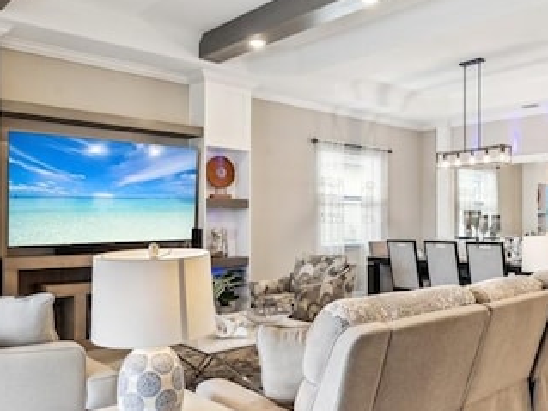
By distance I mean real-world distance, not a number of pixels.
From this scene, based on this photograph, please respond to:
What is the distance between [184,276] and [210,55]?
4.19 meters

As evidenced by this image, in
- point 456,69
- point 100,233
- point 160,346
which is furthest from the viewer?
point 456,69

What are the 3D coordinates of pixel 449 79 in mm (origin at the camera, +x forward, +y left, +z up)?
(6865, -2246, 1600)

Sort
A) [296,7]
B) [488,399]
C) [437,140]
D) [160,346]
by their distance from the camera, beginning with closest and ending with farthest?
[160,346] < [488,399] < [296,7] < [437,140]

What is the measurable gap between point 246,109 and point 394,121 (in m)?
2.94

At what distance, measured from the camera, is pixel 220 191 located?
6250 mm

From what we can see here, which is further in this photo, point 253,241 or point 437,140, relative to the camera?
point 437,140

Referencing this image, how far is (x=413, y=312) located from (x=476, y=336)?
36cm

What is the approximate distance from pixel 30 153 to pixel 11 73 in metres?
0.75

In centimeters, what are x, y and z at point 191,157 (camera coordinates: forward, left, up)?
(594, 83, 50)

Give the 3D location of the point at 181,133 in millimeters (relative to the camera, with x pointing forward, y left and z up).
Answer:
(5898, 921, 737)

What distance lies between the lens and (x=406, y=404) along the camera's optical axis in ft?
6.26

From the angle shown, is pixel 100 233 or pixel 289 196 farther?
pixel 289 196

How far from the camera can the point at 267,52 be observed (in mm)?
6036

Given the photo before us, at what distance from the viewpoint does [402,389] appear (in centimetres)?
186

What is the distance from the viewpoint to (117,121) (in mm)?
5519

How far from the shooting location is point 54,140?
5152mm

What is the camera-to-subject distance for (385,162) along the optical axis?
26.8ft

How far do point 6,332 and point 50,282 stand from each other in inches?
107

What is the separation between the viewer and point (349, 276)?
5167 millimetres

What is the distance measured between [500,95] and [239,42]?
3893mm

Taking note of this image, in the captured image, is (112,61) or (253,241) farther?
(253,241)

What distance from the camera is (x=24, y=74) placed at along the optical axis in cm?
522
